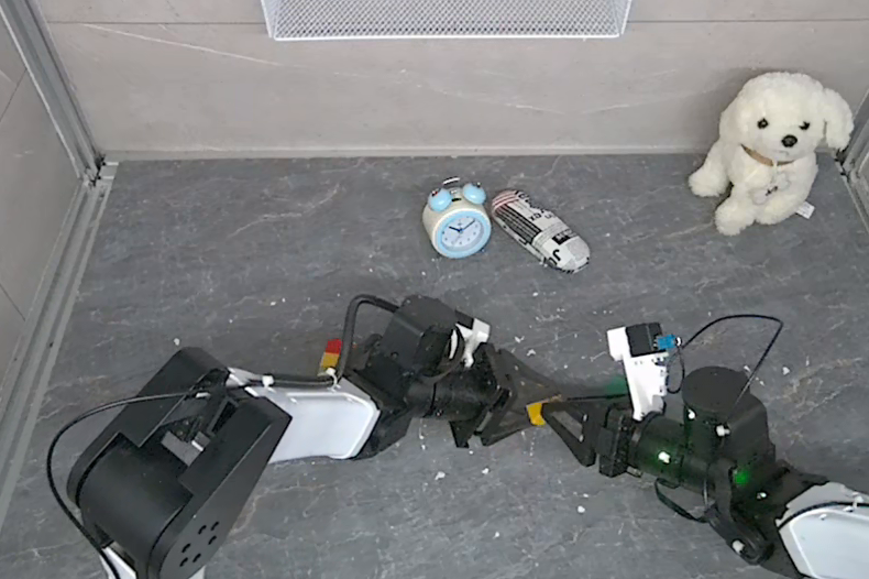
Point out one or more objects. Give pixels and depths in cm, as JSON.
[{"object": "blue alarm clock", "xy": [458, 219], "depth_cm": 106.2}, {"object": "white plush dog", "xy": [763, 163], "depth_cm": 106.1}]
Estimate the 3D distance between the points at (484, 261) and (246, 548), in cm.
47.3
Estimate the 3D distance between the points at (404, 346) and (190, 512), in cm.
29.5
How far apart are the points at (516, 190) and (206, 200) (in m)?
0.455
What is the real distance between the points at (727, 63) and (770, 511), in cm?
69.5
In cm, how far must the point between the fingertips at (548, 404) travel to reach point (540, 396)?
4.7
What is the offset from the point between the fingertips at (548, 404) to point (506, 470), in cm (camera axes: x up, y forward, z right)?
-8.3, 3.4, -4.3
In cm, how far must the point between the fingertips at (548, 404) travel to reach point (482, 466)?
11.2
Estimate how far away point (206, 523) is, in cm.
49.5
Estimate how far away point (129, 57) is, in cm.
112.7
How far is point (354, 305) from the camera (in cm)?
82.6
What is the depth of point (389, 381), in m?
0.763
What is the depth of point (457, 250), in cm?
108.4
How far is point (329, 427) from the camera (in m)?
0.643
